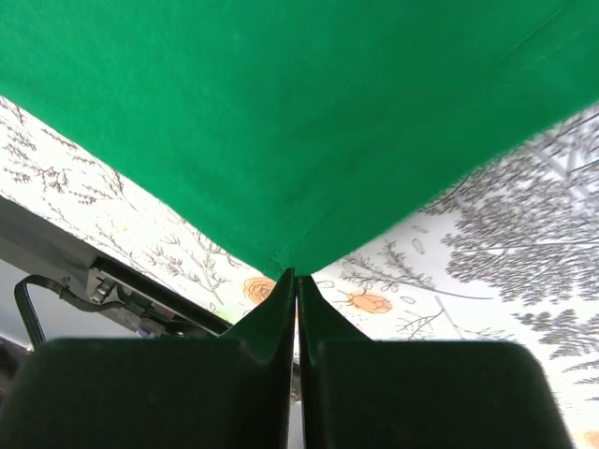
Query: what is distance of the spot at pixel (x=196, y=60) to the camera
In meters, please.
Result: 0.112 meters.
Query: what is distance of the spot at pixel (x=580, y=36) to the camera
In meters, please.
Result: 0.081 meters.
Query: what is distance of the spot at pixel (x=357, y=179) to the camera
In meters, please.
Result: 0.128 meters.
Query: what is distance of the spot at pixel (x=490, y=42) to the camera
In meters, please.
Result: 0.086 meters.
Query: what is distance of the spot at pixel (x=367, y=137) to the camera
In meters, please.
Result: 0.115 meters.
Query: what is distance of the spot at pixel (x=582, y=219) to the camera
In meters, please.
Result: 0.113 meters.
